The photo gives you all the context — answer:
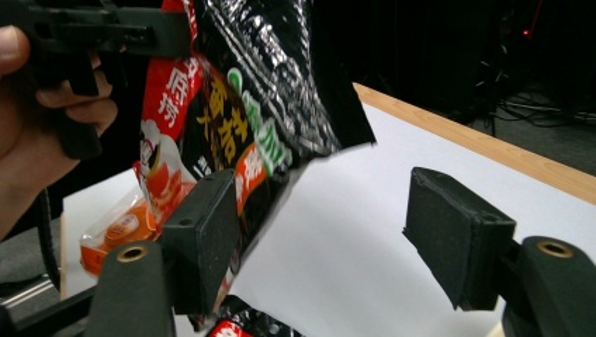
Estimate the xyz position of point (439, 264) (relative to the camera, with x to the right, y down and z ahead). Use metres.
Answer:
(0.039, 0.027, 0.084)

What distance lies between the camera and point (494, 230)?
67 mm

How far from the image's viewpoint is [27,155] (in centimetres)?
22.0

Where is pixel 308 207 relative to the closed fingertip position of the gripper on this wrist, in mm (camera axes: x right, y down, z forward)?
(5, 41, 266)

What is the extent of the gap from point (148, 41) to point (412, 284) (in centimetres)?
28.3

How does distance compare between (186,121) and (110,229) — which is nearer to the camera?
(186,121)

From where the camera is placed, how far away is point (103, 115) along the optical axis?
9.22 inches

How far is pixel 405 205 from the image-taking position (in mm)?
358

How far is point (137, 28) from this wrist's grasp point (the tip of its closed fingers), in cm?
13.8

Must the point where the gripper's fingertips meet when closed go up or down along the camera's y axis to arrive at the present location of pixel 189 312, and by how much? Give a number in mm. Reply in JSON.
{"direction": "down", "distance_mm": 26}

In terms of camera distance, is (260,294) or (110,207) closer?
(260,294)

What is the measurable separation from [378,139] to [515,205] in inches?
7.70

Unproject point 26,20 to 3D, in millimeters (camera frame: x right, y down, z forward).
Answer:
(-142, -78, 160)

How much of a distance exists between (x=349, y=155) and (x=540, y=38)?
1850 mm

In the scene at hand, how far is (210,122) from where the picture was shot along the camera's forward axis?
16.4cm

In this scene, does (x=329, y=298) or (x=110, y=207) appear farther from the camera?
(x=110, y=207)

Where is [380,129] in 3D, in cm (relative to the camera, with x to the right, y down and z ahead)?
(13.2, -6.2, 48.9)

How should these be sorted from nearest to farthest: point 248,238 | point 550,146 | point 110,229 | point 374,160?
point 248,238, point 110,229, point 374,160, point 550,146

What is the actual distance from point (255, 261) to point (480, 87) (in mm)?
1656

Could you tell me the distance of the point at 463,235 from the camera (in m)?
0.073

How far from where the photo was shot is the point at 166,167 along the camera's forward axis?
0.672 feet

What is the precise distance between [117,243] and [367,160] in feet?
1.080

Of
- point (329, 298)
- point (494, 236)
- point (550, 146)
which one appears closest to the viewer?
point (494, 236)

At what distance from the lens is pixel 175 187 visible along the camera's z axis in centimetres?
19.9

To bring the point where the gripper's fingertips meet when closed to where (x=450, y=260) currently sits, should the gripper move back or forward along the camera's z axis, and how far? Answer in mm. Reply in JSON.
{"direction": "back", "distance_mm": 34}

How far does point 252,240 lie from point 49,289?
4.805ft

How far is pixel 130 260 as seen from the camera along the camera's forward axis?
6.2cm
